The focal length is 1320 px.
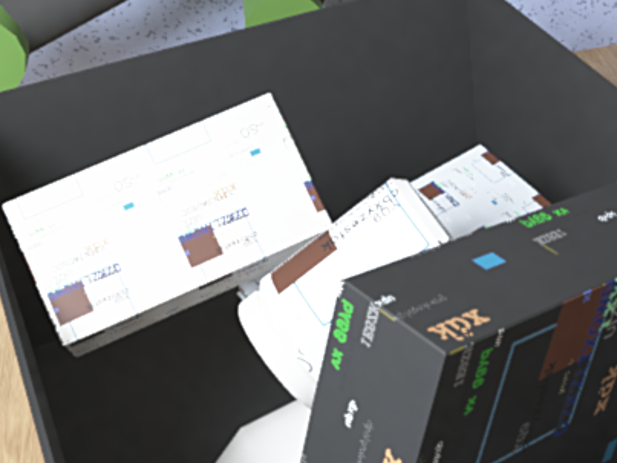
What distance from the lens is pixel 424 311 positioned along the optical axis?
0.474m

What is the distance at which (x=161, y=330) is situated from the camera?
1048 mm

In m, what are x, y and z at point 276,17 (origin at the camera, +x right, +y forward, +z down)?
(-0.028, 1.173, -0.190)

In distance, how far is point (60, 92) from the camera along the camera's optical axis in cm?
95.3

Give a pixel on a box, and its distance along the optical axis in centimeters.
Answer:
[167,224], 77.3 centimeters

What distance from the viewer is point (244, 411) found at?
95.3cm

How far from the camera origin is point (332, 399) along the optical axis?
1.651ft

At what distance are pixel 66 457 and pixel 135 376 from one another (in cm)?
9.1

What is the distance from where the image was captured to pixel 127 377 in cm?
100.4

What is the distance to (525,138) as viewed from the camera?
0.992 metres

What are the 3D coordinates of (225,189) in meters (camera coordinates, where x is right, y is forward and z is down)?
(-0.049, 0.779, -0.025)

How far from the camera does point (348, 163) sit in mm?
1064
